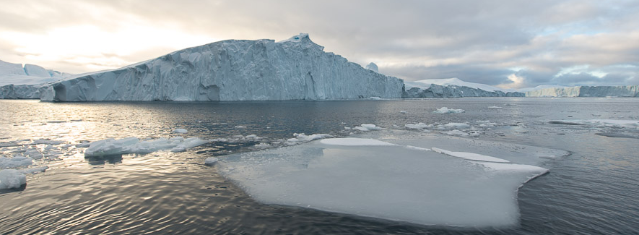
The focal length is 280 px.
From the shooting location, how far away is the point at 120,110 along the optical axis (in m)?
37.0

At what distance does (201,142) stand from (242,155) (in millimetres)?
4137

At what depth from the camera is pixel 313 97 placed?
75.0m

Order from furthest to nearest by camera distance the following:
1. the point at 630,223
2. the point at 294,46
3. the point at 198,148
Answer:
1. the point at 294,46
2. the point at 198,148
3. the point at 630,223

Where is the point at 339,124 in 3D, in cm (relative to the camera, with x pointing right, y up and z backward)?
(177, -61, -2506)

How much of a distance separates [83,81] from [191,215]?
71810 mm

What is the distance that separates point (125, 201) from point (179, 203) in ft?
4.49

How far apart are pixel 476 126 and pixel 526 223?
20.1 meters

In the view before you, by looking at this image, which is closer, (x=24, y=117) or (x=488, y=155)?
(x=488, y=155)

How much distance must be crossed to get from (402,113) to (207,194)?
36167 mm

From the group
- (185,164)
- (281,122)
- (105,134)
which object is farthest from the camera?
(281,122)

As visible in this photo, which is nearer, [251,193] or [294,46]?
[251,193]

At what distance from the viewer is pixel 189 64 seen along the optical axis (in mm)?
59174

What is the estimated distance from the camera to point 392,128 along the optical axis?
910 inches

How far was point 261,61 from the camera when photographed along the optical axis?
204 ft

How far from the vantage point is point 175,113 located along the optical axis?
34.2m

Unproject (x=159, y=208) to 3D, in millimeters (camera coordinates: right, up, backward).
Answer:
(-3792, -2143, -6722)

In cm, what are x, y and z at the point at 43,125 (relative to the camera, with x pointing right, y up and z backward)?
(-2171, -61, -2219)

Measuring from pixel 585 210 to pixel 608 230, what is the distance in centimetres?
111

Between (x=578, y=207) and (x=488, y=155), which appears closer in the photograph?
(x=578, y=207)

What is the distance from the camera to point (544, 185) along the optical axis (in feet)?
27.8

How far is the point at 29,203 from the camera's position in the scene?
675 cm

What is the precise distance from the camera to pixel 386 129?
2259cm
